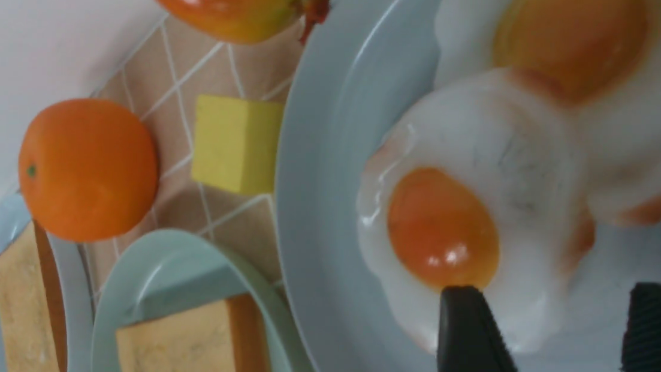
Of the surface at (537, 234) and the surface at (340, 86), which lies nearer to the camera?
the surface at (537, 234)
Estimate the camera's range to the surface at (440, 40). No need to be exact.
16 centimeters
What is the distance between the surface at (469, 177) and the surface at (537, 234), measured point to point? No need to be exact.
2 centimeters
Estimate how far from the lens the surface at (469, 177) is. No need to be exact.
14 centimeters
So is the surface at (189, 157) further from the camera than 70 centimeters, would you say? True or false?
false
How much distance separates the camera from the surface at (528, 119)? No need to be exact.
13 centimeters
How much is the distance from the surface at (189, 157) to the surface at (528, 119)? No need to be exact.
20 centimeters
